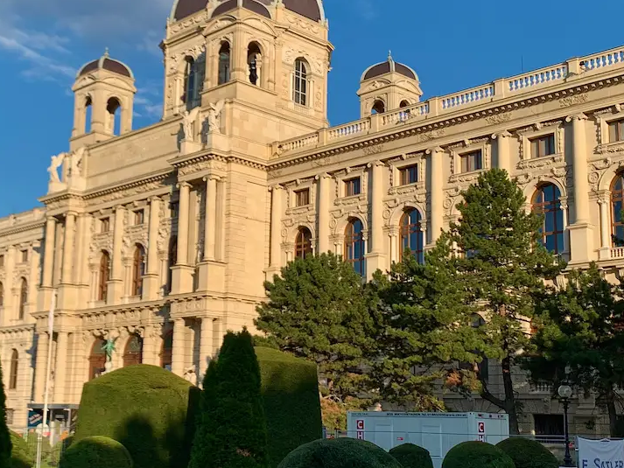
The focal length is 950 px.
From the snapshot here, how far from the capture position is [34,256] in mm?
75985

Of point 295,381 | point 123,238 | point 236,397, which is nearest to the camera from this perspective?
point 236,397

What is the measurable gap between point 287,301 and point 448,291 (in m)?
8.97

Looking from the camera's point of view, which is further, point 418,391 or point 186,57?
point 186,57

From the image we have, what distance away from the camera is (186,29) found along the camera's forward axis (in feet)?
223

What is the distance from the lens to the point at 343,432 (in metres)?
37.5

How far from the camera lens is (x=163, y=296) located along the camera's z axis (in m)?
56.2

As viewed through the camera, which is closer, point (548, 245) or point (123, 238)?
point (548, 245)

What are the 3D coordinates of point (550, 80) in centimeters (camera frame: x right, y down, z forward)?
(1074, -694, 4417)

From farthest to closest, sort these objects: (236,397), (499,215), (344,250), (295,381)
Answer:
(344,250)
(499,215)
(295,381)
(236,397)

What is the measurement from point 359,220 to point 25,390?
32205mm

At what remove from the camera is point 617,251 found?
4023cm

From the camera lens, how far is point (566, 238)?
42478 mm

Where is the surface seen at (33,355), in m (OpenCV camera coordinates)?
(-20.46, 8.95, 68.66)

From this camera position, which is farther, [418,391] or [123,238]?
[123,238]

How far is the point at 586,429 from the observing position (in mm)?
38840

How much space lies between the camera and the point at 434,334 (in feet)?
122

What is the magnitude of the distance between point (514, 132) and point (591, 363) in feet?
52.1

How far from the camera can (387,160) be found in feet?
164

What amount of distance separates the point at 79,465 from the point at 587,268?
73.8ft

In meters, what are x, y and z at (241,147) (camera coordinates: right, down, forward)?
(-4.13, -5.01, 55.00)

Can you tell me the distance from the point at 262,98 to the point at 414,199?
13.6 m

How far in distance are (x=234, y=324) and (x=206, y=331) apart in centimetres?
181
